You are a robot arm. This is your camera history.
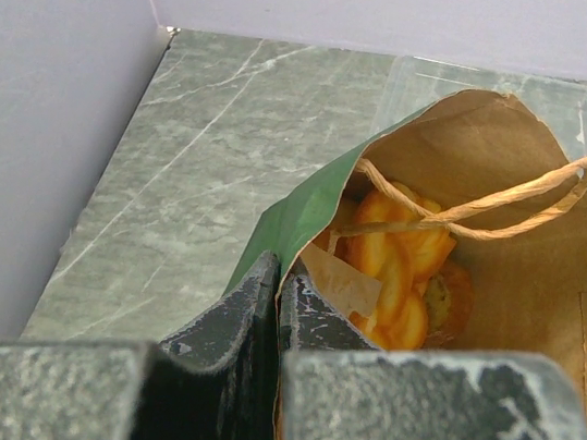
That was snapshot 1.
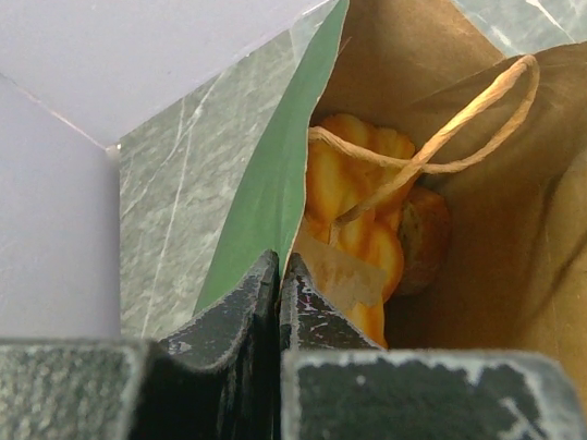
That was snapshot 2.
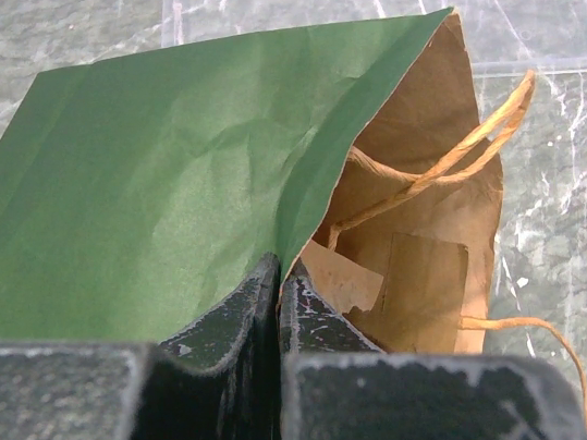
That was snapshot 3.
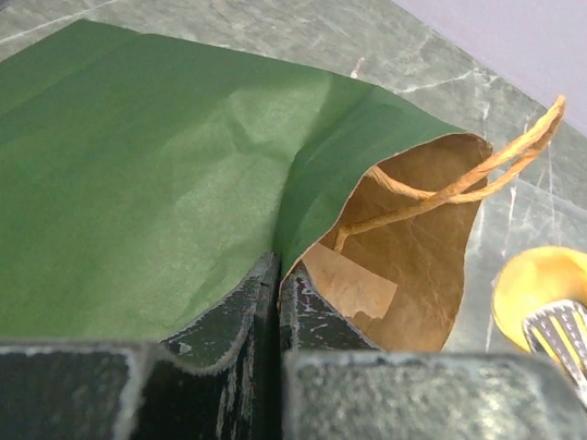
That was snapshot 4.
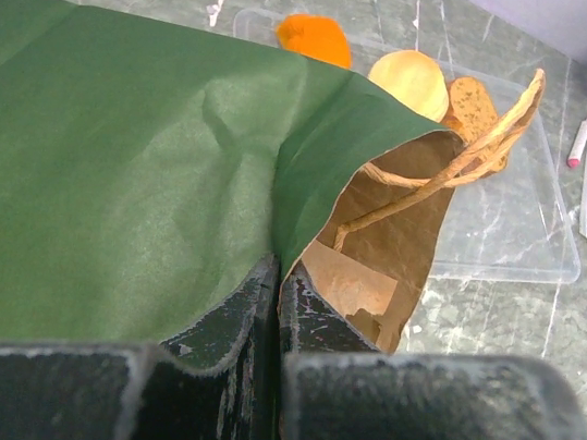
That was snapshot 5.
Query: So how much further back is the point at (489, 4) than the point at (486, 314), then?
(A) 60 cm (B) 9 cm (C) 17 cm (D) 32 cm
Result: (C) 17 cm
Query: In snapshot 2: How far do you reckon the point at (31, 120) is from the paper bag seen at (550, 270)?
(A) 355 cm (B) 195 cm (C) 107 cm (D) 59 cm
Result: (D) 59 cm
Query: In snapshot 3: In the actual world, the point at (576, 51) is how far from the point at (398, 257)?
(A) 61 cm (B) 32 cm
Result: (B) 32 cm
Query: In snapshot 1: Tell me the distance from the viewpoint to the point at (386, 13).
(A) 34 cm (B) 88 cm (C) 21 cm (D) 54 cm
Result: (D) 54 cm
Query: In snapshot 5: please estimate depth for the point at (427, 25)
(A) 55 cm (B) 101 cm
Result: (A) 55 cm
